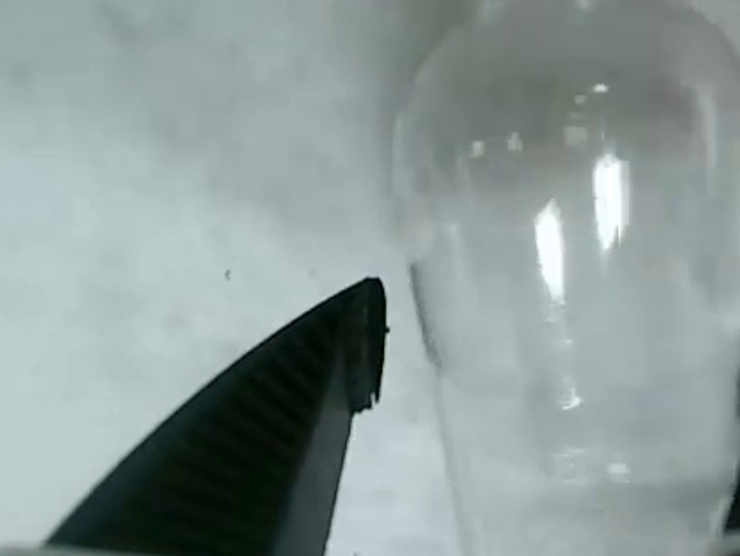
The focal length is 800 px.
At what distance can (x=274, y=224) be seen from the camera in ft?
0.473

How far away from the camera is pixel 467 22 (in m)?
0.120

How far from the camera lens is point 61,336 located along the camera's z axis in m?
0.164

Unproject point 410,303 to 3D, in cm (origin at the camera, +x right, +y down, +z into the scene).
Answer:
(0.7, 0.5, 14.5)

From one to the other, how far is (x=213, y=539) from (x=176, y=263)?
7.2cm

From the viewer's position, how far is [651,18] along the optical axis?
11.3 cm

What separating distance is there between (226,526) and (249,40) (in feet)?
0.245

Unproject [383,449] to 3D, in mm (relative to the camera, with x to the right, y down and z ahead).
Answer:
(3, 35, 168)

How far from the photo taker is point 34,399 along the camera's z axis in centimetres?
17.3

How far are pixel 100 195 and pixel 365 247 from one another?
4.7 cm

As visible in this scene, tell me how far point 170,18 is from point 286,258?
0.147 ft

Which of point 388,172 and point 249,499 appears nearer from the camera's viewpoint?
point 249,499

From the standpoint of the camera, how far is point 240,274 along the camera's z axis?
15.0cm

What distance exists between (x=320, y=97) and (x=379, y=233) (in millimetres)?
26

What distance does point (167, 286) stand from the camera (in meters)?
0.154

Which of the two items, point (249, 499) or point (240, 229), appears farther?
point (240, 229)

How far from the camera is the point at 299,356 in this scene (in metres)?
0.120

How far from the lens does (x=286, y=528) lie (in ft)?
0.301

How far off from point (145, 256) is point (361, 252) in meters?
0.040

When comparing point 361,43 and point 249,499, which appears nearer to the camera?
point 249,499

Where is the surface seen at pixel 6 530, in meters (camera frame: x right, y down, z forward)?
(-0.081, 0.056, 0.195)
